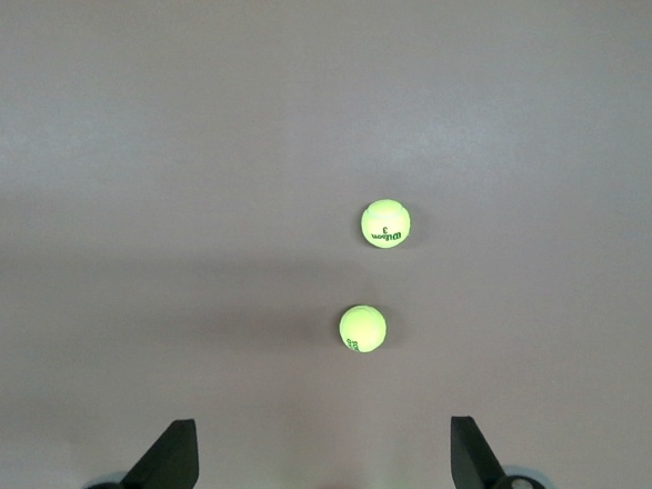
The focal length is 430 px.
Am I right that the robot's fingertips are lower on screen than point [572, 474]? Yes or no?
no

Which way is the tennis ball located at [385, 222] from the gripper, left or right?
right

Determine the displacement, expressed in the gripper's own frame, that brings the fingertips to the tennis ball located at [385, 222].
60 millimeters right / 72 millimeters up / 422 millimeters forward

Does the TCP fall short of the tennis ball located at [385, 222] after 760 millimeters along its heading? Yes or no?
no

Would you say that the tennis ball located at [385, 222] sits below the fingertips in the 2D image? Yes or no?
no

